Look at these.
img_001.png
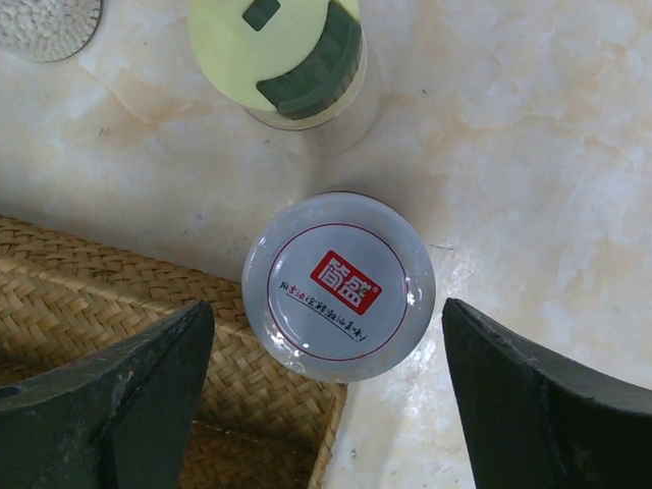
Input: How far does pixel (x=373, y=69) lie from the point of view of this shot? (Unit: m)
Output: 0.217 meters.
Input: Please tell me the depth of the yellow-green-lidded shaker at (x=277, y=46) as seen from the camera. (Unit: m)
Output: 0.117 meters.
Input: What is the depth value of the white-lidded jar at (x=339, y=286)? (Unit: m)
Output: 0.136 meters.
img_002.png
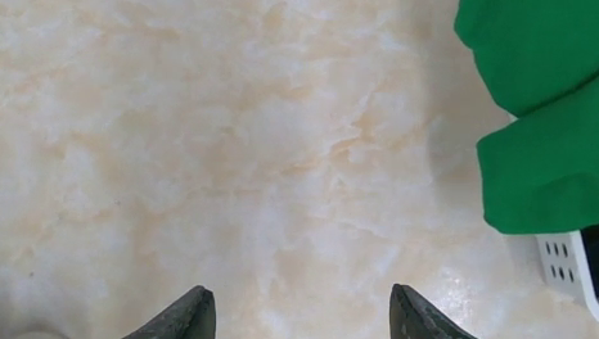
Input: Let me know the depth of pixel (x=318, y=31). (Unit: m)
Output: 0.396 meters.
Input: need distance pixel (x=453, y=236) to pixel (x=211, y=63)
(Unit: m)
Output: 0.206 meters.
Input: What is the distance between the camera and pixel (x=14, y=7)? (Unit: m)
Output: 0.418 meters.
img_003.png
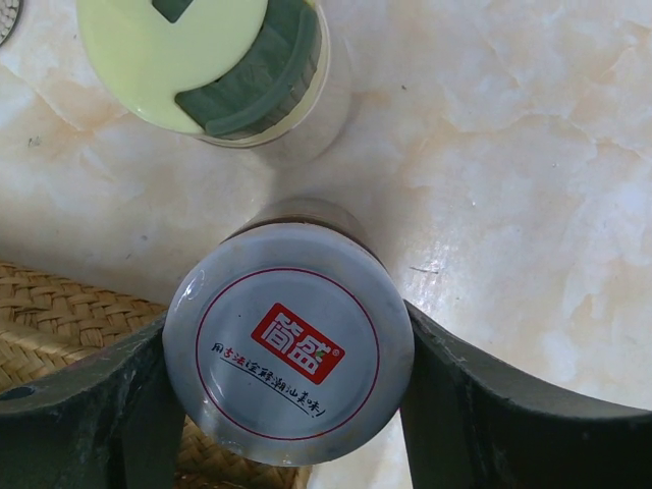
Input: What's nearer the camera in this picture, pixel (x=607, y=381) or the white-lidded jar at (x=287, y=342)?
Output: The white-lidded jar at (x=287, y=342).
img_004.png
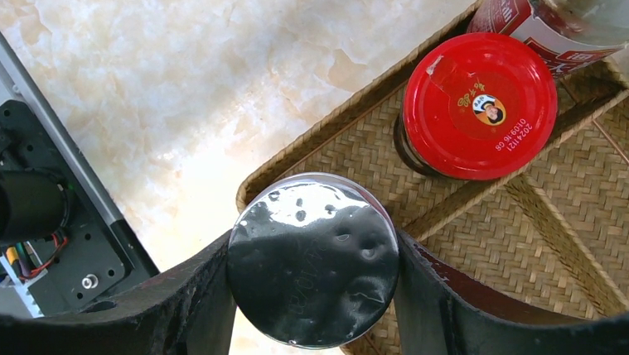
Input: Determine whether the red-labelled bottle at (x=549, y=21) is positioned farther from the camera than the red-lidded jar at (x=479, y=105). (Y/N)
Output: N.
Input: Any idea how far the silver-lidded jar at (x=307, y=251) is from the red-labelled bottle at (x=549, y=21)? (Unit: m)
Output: 0.125 meters.
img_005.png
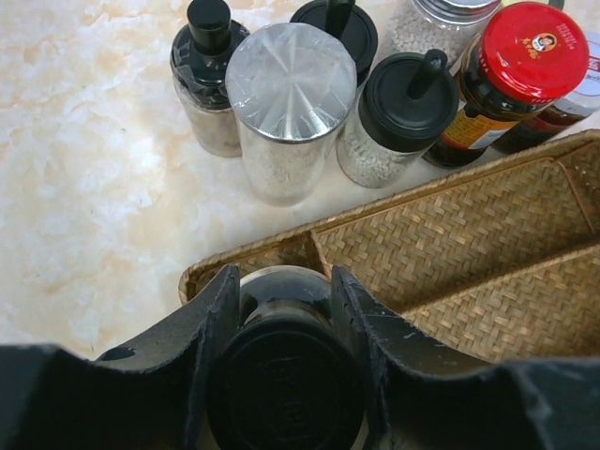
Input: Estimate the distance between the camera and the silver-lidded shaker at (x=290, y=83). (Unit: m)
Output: 0.210 meters.
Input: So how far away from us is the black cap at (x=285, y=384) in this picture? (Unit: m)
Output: 0.083 meters.
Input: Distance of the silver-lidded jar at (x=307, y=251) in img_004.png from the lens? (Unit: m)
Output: 0.114 meters.
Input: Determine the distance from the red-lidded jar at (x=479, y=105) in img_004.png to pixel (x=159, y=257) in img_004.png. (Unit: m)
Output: 0.302 meters.
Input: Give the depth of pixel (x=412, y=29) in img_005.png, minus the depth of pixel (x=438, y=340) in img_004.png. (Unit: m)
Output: 0.179 meters.
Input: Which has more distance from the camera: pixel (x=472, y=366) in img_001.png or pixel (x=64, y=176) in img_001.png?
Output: Pixel (x=64, y=176) in img_001.png.
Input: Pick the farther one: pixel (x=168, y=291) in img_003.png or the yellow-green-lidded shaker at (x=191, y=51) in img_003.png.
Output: Pixel (x=168, y=291) in img_003.png.
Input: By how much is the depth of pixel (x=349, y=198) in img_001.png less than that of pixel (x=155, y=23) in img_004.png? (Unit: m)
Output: 0.197 meters.
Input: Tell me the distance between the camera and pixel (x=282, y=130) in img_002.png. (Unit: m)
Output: 0.391 meters.
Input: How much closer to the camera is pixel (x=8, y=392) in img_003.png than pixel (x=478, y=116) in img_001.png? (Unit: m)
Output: 0.143 meters.
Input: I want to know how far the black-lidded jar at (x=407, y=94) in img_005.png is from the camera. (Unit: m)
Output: 0.263 meters.
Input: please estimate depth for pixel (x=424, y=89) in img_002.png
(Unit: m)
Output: 0.385 meters.
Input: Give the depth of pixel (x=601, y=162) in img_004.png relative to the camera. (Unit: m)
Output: 0.269 meters.
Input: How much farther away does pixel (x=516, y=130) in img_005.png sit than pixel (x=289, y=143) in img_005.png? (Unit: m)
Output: 0.130 meters.
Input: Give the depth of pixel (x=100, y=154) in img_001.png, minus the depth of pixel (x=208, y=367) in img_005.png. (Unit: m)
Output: 0.155 meters.
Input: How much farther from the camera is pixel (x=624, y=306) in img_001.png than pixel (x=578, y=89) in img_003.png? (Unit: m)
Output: 0.041 meters.
